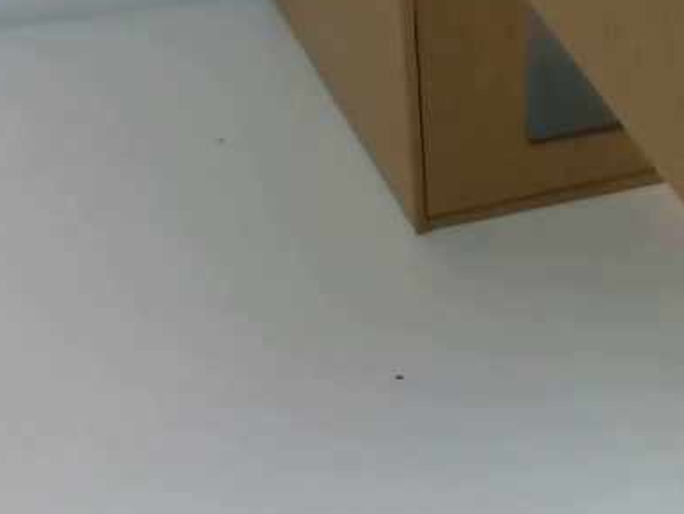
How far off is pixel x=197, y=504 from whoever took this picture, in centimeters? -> 32.2
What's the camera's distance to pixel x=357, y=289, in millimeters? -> 405
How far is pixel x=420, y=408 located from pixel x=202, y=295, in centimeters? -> 10.2
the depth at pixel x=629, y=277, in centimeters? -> 40.2
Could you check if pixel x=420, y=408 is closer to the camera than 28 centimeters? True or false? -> False
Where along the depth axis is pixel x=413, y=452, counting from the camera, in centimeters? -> 33.4
